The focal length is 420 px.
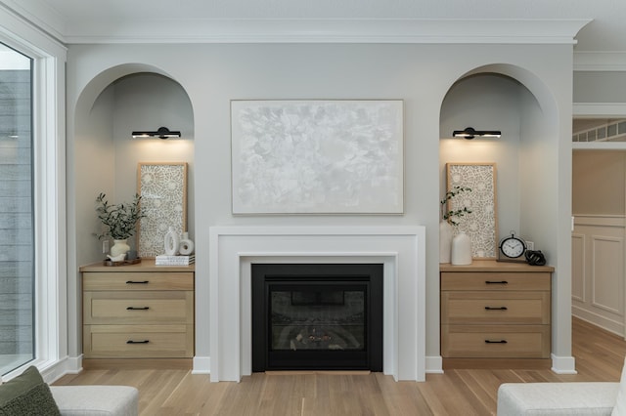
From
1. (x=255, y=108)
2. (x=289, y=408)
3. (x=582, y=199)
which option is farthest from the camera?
(x=582, y=199)

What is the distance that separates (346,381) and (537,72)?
2.86 m

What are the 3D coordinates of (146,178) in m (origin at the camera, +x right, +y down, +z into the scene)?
(-1.52, -0.27, 3.81)

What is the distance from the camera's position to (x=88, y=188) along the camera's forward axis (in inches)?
138

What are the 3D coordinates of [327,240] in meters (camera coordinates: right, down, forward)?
(0.11, 0.26, 3.28)

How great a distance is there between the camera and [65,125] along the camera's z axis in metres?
3.30

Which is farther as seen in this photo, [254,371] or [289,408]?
[254,371]

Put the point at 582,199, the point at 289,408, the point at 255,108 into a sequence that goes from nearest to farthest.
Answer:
the point at 289,408 < the point at 255,108 < the point at 582,199

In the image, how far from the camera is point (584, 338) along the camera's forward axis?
419 cm

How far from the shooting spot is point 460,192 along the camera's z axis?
12.5ft

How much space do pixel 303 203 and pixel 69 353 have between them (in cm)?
222

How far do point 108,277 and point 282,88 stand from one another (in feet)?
6.77

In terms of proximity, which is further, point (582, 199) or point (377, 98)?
point (582, 199)

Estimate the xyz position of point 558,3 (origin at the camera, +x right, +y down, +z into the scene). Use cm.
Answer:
(174, -145, 296)

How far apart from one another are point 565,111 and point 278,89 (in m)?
2.31

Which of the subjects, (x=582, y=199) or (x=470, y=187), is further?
(x=582, y=199)

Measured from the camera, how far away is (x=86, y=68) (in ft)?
10.9

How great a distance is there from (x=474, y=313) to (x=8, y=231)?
3493mm

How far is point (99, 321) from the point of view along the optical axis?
3.37 meters

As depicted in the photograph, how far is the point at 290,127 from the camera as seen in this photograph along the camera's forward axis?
331 centimetres

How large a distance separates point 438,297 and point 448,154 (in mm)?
1328

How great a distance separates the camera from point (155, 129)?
3.83 m

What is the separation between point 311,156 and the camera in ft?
10.9
